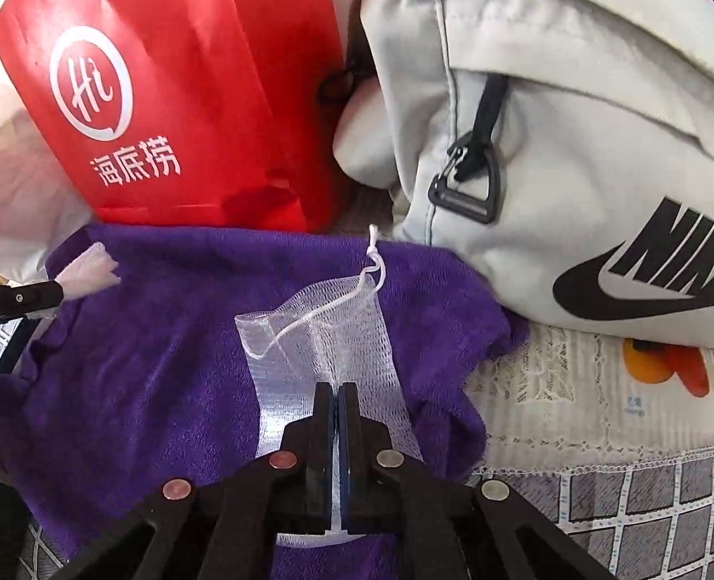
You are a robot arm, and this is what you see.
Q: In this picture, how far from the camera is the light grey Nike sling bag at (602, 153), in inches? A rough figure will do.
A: Roughly 4 in.
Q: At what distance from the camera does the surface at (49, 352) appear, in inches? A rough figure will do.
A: Roughly 8 in.
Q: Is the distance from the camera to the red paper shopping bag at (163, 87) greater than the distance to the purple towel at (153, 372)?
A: No.
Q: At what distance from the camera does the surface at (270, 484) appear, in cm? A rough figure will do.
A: Roughly 7 cm.
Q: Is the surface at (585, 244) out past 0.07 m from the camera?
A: Yes.
